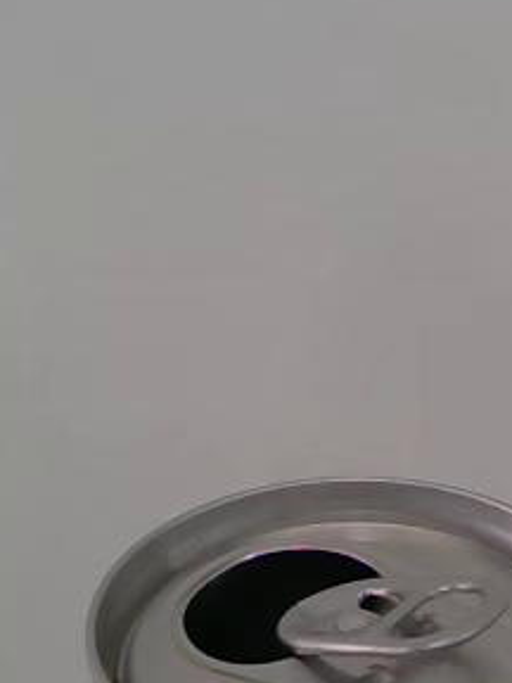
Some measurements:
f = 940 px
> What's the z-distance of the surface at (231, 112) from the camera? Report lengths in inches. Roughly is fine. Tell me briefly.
The surface at (231, 112) lies at roughly 7 inches from the camera.
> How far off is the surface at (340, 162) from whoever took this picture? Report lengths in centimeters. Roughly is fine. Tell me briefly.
The depth of the surface at (340, 162) is 19 centimeters.
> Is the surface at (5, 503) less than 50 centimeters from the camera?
yep
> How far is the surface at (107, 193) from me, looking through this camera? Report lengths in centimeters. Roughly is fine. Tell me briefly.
The range from the camera to the surface at (107, 193) is 20 centimeters.
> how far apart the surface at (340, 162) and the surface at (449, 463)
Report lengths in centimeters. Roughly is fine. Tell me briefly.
The straight-line distance between the surface at (340, 162) and the surface at (449, 463) is 7 centimeters.
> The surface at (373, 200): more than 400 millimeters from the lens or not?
nope
